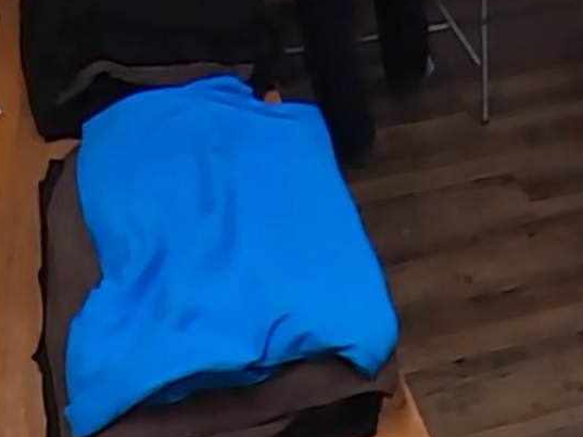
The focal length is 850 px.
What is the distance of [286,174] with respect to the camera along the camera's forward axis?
1103 millimetres

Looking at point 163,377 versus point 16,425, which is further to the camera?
point 16,425

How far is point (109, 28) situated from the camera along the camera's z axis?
1204 mm

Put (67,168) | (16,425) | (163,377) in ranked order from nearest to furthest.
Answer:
(163,377) < (16,425) < (67,168)

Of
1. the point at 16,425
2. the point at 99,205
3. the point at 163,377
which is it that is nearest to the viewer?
the point at 163,377

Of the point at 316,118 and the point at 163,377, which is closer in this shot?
the point at 163,377

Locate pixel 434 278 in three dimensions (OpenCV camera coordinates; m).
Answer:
(0.360, 0.149, 2.088)

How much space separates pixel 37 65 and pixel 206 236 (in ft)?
1.302

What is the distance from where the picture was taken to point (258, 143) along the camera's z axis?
1.134m

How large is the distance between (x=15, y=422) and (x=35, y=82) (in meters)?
0.503

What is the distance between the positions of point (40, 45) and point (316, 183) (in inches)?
16.48

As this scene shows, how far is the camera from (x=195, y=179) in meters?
1.057

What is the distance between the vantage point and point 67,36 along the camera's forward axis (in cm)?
118.8

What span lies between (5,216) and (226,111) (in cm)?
31.3

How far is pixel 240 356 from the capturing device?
0.785m

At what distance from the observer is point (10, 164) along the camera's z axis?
1.175m

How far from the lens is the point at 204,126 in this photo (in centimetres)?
112.4

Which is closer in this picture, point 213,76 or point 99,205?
point 99,205

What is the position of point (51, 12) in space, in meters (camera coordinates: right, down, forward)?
(-0.320, -0.278, 1.183)

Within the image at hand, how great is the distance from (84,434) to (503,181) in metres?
1.860

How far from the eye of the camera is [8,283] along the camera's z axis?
1.032 m

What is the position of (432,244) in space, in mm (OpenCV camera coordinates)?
(371, 68, 2191)

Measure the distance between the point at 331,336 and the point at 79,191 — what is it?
15.34 inches
